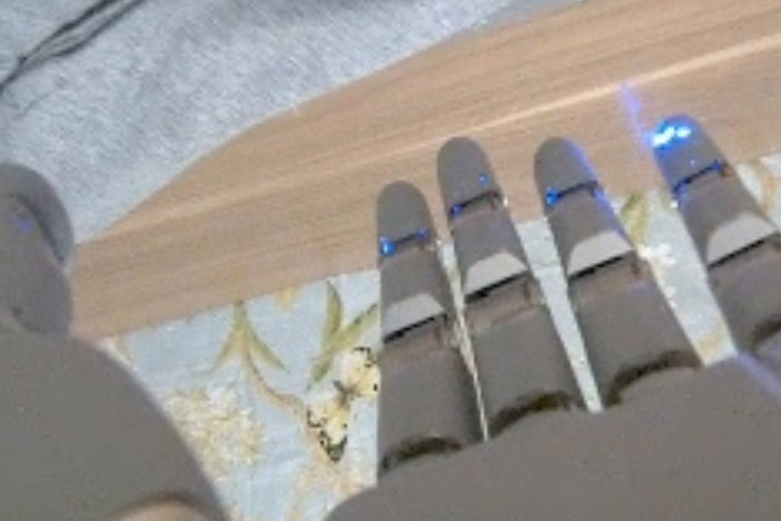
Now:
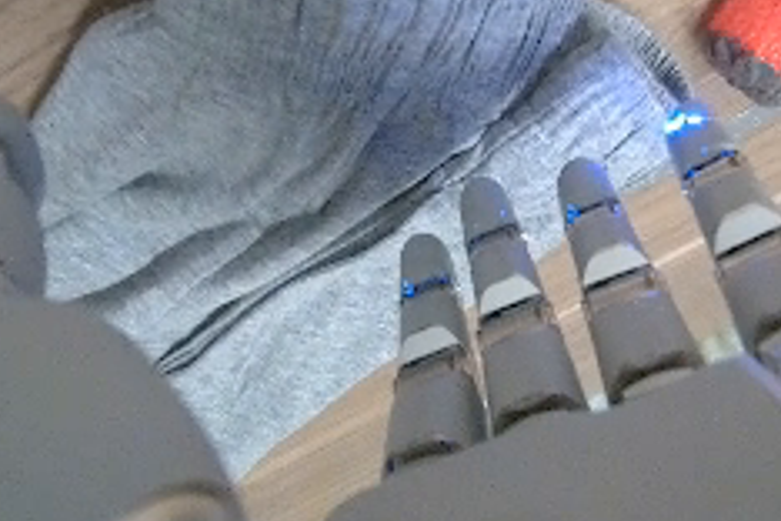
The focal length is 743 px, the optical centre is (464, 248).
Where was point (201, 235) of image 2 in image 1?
out of view
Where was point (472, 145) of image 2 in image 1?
out of view
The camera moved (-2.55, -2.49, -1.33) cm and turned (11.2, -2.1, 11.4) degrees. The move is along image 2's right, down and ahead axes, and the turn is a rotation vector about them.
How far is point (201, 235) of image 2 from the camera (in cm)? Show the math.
In image 1: out of view, so can't triangulate
Estimated depth: about 23.3 cm
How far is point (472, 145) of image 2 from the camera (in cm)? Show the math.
In image 1: out of view, so can't triangulate
Estimated depth: about 23.4 cm
